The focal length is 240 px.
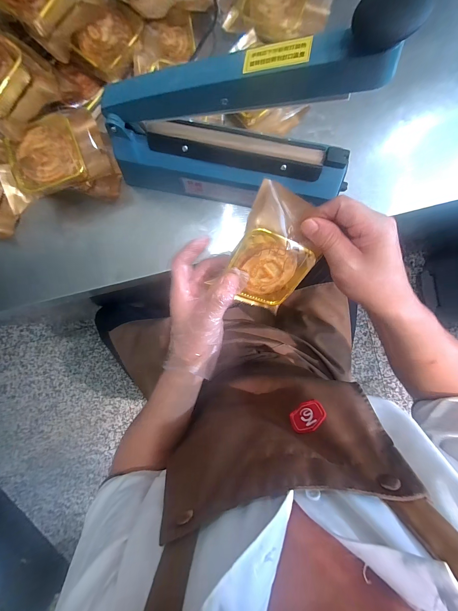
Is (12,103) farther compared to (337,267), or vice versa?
(12,103)

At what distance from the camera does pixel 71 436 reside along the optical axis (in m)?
1.102

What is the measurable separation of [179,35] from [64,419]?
139.2 centimetres

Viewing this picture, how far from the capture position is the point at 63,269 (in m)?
0.362

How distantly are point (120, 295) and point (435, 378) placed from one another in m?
0.684

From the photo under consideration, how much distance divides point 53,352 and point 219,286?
1220 mm

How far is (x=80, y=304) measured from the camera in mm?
1121

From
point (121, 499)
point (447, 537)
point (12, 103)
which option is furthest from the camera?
point (12, 103)

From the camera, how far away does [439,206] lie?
2.932 feet

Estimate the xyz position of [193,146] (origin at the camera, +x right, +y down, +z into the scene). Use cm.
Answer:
(-4.2, -19.2, 28.4)

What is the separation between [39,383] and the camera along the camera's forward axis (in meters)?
1.116

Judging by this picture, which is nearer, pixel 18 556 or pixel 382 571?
pixel 382 571

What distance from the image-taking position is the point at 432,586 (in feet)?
0.423

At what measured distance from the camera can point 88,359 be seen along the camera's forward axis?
1123 millimetres

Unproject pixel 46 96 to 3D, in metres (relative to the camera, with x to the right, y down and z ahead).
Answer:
(-0.247, -0.283, 0.319)

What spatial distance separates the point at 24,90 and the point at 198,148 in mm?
245

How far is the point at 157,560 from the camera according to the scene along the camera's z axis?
0.609ft

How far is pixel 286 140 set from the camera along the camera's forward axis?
0.282m

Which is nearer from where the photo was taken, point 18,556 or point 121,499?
point 121,499

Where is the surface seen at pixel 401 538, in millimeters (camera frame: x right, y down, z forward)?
(118, 159, 161)

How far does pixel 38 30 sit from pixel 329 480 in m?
0.595

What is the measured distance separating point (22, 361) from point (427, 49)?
5.607 ft

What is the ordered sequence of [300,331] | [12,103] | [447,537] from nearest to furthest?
[447,537]
[12,103]
[300,331]
